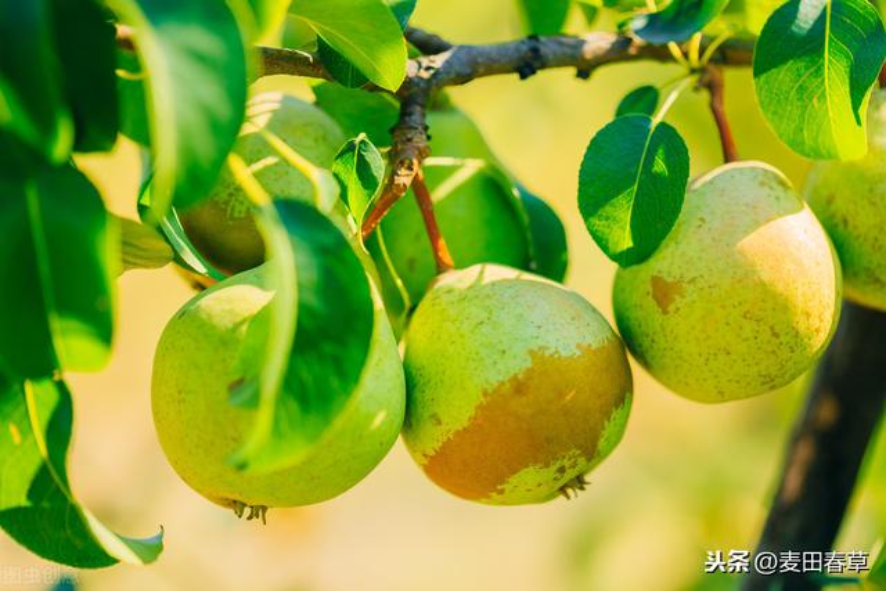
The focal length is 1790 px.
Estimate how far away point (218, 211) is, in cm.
57.5
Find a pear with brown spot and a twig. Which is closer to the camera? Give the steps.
Pear with brown spot: at (511, 386), depth ≈ 54.5 cm
Twig: at (494, 53), depth ≈ 60.9 cm
Compare the depths: 54.5 < 60.9
Closer to the camera: pear with brown spot
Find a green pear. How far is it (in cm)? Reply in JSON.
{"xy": [227, 424], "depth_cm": 49.5}
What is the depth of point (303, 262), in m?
0.432
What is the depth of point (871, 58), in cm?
54.3
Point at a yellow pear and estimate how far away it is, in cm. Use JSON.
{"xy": [733, 289], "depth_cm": 56.1}
